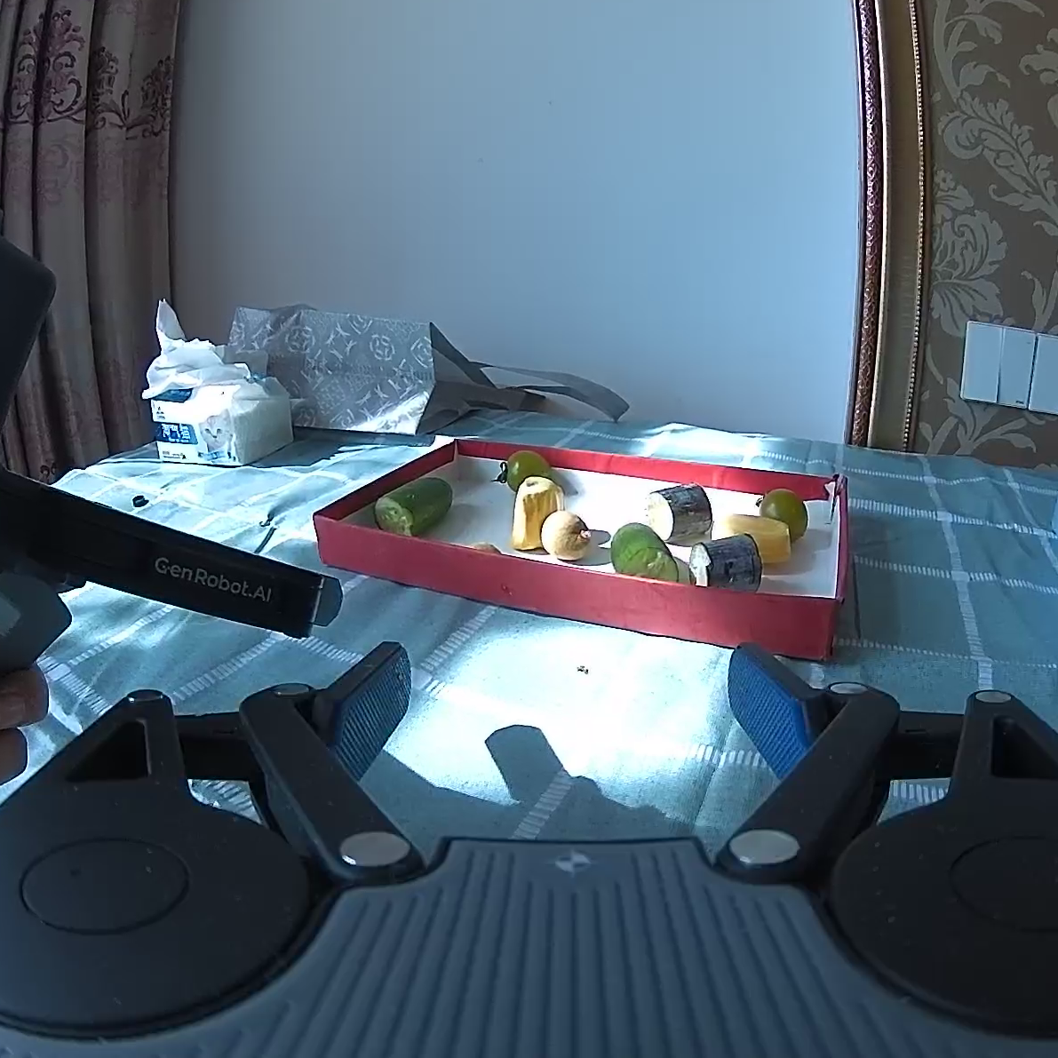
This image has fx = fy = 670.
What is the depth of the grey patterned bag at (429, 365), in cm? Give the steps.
Actual span ≈ 10.7 cm
Opposite edges: (419, 433), (435, 326)
Span in pixels = √((435 - 419)² + (433 - 326)²) = 108 px
Depth = focal length × actual span / span in pixels = 670 × 10.7 / 108 = 66.4 cm
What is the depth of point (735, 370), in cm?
82.4
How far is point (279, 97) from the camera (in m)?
0.943
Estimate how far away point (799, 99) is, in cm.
67.7
